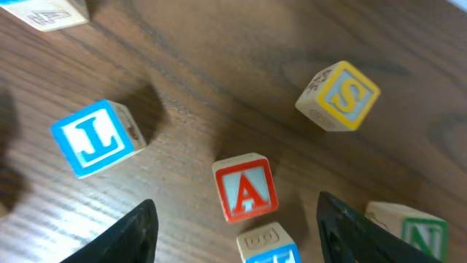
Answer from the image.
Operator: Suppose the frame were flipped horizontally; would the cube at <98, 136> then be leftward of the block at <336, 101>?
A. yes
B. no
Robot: B. no
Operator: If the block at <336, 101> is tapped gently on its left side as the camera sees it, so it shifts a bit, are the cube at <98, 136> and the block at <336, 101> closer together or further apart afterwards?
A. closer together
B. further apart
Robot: B. further apart
